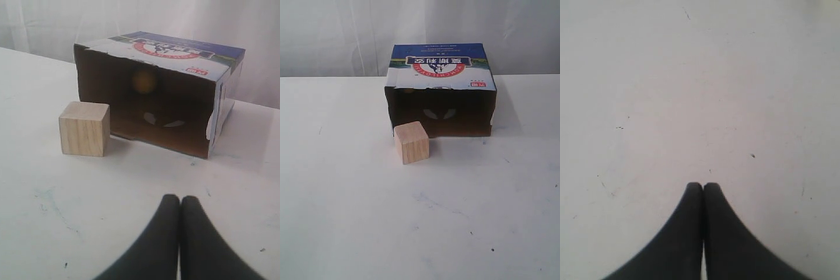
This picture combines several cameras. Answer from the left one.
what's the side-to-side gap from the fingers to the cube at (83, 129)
13.4 centimeters to the left
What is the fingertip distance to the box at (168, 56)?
approx. 40.6 centimeters
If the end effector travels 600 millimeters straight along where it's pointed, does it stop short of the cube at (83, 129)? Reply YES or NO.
NO
